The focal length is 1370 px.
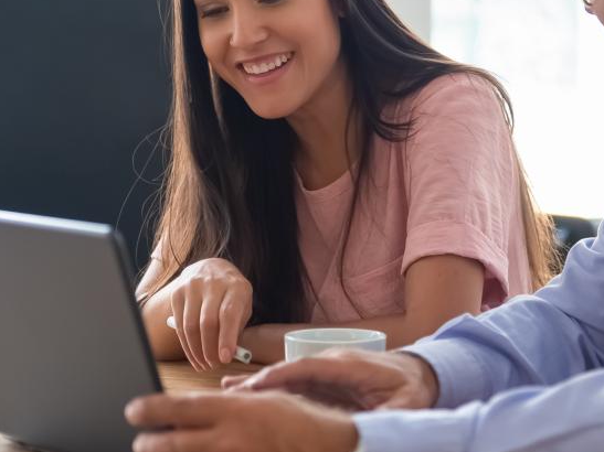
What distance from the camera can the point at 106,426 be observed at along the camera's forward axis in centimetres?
115

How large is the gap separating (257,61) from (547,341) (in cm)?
75

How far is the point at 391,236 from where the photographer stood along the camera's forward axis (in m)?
2.07

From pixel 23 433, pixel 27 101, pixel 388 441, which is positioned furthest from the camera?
pixel 27 101

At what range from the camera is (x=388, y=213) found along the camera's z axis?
2.08m

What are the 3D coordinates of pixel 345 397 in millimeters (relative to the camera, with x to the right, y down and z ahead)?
(41, 164, 1313)

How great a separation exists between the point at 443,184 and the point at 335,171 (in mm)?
259

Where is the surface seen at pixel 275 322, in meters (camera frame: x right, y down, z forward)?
(-0.04, 0.15, 2.11)

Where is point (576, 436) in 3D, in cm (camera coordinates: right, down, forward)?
(21, 16, 104)

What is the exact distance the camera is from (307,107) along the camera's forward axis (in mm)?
2165

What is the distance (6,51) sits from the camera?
398 centimetres

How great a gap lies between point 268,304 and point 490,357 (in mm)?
696

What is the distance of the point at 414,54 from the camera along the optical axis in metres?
2.17

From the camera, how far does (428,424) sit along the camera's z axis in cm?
107

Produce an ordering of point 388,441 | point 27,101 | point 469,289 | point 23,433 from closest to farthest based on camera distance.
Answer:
1. point 388,441
2. point 23,433
3. point 469,289
4. point 27,101

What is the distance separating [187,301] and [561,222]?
1.16 m

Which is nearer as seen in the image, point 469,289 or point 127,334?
point 127,334

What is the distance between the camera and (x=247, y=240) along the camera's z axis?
6.86ft

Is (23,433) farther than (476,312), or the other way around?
(476,312)

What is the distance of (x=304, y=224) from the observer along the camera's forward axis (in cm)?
216

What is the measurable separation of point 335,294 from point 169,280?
0.82ft

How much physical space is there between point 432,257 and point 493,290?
0.50 feet

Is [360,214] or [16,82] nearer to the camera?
[360,214]
